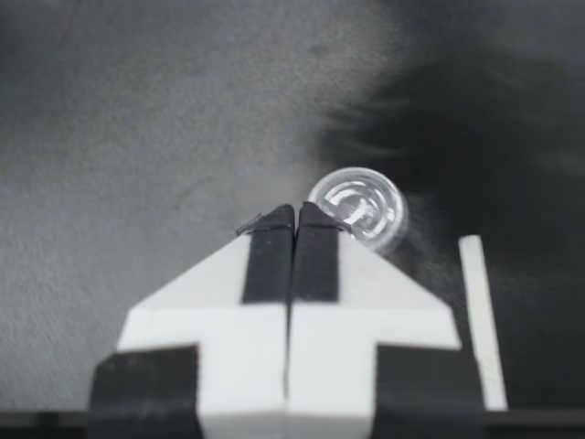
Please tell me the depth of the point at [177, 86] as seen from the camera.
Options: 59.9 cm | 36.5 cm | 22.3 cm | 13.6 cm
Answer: 36.5 cm
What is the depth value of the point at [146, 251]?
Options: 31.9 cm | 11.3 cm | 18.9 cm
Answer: 31.9 cm
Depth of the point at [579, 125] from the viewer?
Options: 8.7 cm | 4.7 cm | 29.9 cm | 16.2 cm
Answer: 29.9 cm
